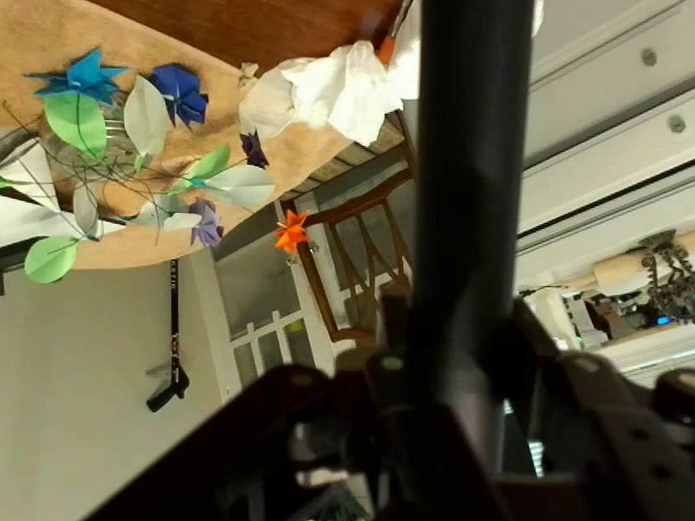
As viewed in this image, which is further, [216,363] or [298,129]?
[216,363]

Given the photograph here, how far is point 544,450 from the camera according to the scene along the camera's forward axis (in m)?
0.121

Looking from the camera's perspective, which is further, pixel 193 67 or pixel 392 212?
pixel 392 212

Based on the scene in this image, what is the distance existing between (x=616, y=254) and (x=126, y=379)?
1582 mm

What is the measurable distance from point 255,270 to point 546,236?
1.168m

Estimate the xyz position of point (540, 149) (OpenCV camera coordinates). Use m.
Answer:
(0.480, -0.276, 1.560)

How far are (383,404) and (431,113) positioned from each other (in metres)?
0.064

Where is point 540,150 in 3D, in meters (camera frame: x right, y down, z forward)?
(0.480, -0.274, 1.560)

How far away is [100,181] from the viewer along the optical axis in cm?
61.0

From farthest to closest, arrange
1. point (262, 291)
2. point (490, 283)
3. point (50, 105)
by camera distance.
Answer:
point (262, 291) → point (50, 105) → point (490, 283)

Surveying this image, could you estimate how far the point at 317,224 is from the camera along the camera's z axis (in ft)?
5.862

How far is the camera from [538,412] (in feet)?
0.411

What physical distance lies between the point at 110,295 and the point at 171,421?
498mm

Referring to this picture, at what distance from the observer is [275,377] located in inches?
4.67

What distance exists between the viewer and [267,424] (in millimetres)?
104

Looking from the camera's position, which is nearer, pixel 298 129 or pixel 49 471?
pixel 298 129

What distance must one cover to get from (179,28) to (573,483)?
0.510 m

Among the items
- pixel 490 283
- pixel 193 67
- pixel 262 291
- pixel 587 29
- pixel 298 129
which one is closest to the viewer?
pixel 490 283

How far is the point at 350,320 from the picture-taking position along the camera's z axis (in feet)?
6.298

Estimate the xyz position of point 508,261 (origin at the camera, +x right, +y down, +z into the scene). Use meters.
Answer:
(0.037, 0.000, 0.143)

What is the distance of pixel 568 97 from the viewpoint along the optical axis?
1541 millimetres

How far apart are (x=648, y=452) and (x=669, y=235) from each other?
5.211 feet

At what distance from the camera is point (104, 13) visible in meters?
0.478
